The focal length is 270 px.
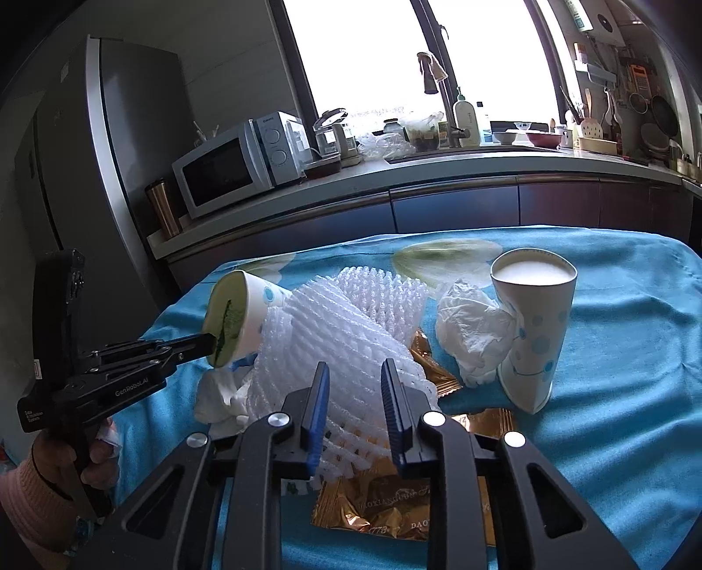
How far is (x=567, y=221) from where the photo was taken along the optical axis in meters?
0.567

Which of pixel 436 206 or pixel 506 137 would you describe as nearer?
pixel 436 206

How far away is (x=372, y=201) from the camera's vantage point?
609 mm

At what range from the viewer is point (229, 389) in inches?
7.34

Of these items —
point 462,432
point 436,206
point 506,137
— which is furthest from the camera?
point 506,137

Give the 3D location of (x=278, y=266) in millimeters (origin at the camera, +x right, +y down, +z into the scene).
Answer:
(-120, -60, 417)

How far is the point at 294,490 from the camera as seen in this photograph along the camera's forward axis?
12.3cm

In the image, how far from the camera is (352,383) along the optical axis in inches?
4.58

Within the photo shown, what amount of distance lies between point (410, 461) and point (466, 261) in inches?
10.65

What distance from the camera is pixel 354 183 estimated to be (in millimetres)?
590

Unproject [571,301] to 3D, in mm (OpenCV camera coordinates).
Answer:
(117, -1, 109)

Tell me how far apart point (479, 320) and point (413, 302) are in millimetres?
47

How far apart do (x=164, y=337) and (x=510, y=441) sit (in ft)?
1.400

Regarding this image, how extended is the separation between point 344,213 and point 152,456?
0.608 meters

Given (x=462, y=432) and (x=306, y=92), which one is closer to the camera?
(x=462, y=432)

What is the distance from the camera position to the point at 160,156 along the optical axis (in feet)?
2.376

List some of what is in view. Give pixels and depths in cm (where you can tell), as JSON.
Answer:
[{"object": "gold wrapper", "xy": [395, 504], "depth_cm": 10.7}, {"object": "upright paper cup", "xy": [531, 333], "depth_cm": 11.8}, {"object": "fridge", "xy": [109, 175]}]

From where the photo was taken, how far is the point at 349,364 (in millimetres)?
120
